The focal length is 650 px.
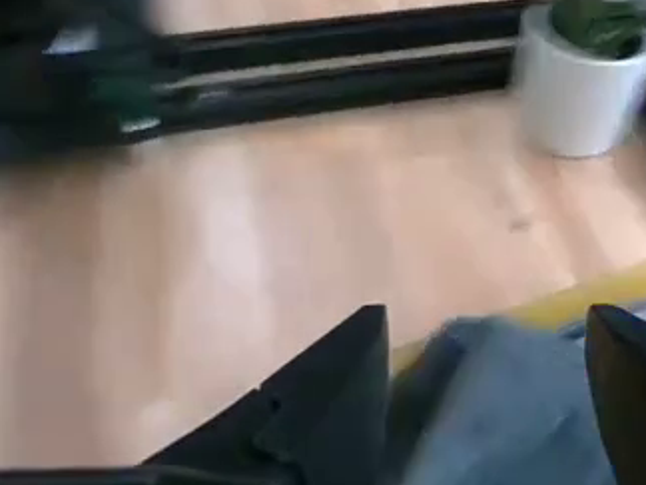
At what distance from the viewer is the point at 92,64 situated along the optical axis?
382 millimetres

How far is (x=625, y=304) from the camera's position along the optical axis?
0.861ft

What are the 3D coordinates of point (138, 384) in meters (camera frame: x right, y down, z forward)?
(-0.081, 0.063, 0.311)

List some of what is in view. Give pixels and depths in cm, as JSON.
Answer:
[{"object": "blue cap", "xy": [529, 438], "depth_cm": 19.4}]

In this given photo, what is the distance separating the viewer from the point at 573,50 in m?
0.337

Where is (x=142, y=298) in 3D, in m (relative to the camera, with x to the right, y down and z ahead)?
(-0.086, 0.027, 0.338)

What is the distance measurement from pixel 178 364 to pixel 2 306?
93mm

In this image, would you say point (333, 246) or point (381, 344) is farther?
point (333, 246)

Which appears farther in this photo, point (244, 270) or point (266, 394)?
point (244, 270)

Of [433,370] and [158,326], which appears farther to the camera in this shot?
[158,326]

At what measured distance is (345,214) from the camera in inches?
14.33

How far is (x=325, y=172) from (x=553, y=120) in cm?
14.0

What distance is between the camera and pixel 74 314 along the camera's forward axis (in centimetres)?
33.5

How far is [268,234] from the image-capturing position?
0.358 metres

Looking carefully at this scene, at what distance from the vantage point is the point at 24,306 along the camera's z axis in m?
0.339

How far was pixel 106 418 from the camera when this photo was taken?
0.302 m

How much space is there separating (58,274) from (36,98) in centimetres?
10.0

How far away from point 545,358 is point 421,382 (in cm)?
4.4
